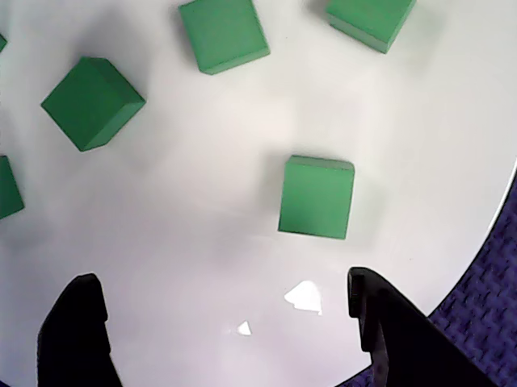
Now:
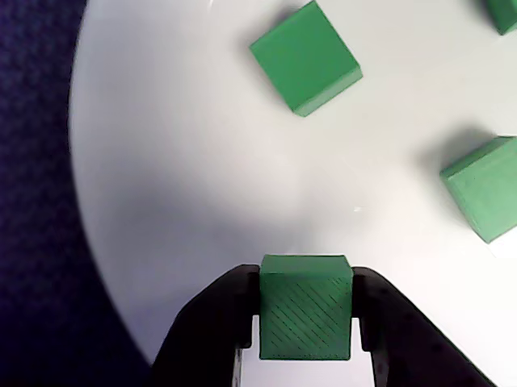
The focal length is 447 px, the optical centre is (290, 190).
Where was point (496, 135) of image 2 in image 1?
[123, 75]
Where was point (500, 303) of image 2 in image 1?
[171, 217]
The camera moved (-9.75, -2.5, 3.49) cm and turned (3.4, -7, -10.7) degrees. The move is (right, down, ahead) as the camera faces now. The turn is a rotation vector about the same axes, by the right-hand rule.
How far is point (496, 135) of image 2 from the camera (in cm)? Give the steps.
Same point in image 1: (123, 75)
Lens distortion: too large to triangulate
Depth ~ 12.1 cm
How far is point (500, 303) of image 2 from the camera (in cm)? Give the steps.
Same point in image 1: (171, 217)
Lens distortion: too large to triangulate
Depth ~ 13.0 cm
